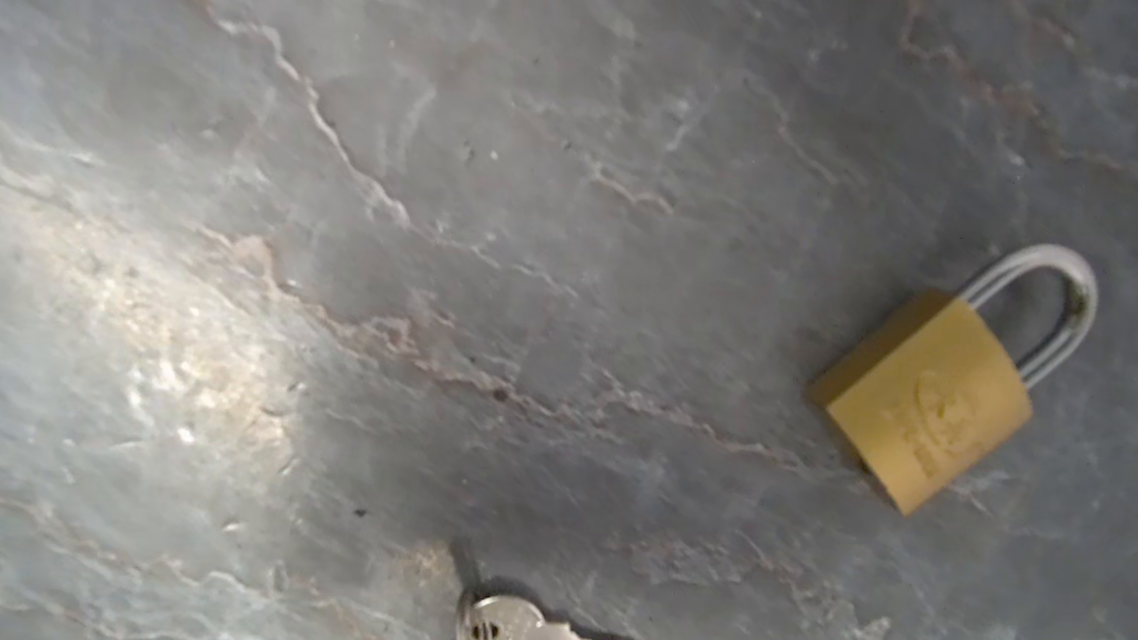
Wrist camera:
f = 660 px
Were the wrist camera rolled upside down about its lens axis, would the gold padlock show up to the right or left of the key at [509, 630]?
Answer:
Left.
Which way, left or right in the image, would the key at [509, 630] be shoved if the gold padlock were pushed straight into it?
Answer:
Left.
